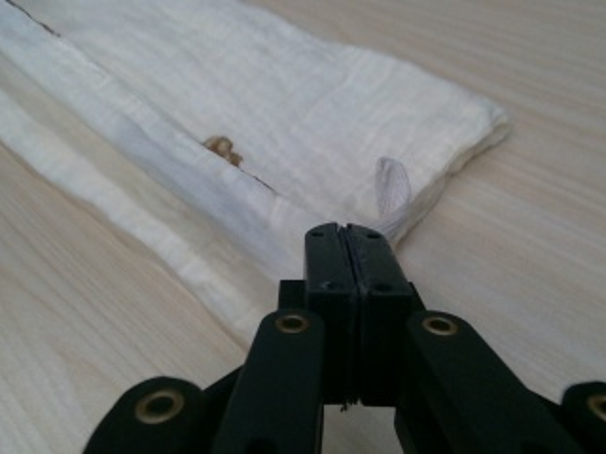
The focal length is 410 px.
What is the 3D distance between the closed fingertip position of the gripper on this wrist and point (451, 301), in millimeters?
48

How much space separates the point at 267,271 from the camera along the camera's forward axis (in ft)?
0.42

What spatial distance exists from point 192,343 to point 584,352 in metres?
0.12

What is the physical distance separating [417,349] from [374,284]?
1.5cm

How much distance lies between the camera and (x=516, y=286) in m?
0.13

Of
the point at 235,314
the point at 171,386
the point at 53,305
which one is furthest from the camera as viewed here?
the point at 53,305

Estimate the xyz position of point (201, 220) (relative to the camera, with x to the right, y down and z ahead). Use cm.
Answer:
(-3.7, -0.2, 15.1)

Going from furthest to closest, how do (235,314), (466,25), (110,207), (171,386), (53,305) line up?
(466,25) > (110,207) > (53,305) > (235,314) > (171,386)

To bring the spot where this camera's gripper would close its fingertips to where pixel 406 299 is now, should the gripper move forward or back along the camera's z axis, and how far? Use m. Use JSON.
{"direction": "back", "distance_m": 0.039}

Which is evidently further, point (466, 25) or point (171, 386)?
point (466, 25)

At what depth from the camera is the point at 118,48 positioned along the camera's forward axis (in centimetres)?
21.8

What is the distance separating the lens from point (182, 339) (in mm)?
131

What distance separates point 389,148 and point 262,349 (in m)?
0.12

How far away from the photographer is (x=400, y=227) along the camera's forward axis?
139mm

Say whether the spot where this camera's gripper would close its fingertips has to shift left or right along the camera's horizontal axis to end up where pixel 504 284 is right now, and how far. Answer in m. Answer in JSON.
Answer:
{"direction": "right", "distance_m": 0.058}

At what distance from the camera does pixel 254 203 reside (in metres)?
0.14

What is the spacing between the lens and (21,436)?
11.9cm

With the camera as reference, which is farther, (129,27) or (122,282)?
(129,27)

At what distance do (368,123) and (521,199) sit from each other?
0.07m

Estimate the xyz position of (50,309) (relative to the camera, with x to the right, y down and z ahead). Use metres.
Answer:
(-0.087, 0.028, 0.140)

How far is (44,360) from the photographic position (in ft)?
0.43

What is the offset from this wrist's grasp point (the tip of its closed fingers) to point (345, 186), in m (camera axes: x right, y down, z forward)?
(0.008, -0.022, 0.041)

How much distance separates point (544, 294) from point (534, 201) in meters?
0.04

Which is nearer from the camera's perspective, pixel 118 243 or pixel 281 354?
pixel 281 354

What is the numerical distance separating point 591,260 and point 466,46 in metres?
0.12

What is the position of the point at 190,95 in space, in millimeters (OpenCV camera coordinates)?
(-54, -63, 195)

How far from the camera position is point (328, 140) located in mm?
171
